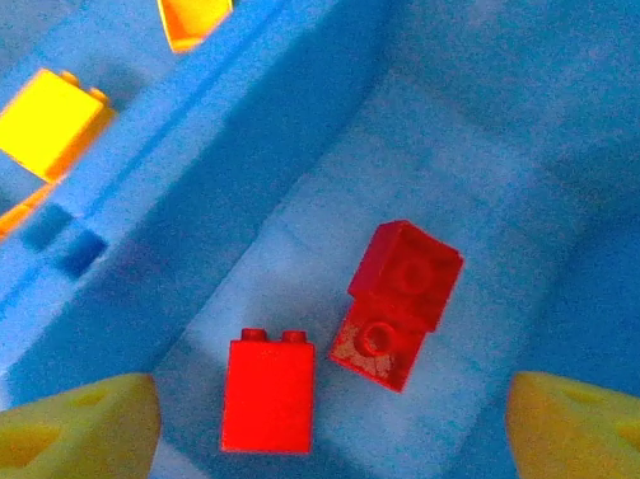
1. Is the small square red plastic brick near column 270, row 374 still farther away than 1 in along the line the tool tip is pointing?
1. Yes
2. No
1. Yes
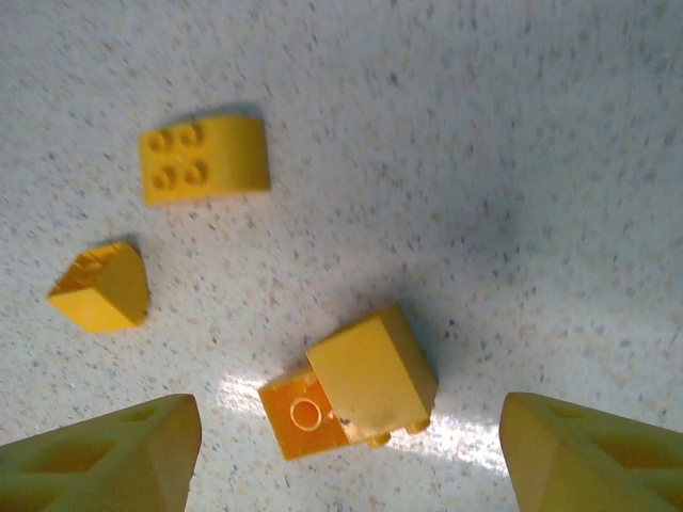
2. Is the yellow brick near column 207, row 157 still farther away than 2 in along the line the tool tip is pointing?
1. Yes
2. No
1. Yes
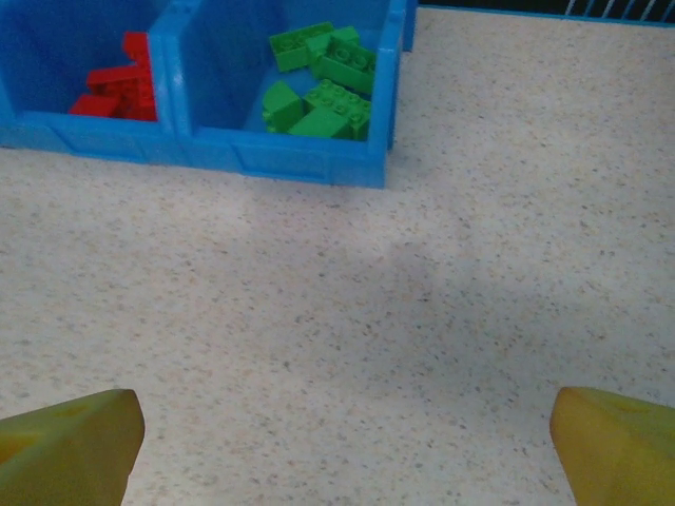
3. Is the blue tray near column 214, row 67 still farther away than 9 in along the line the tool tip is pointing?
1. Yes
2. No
1. Yes
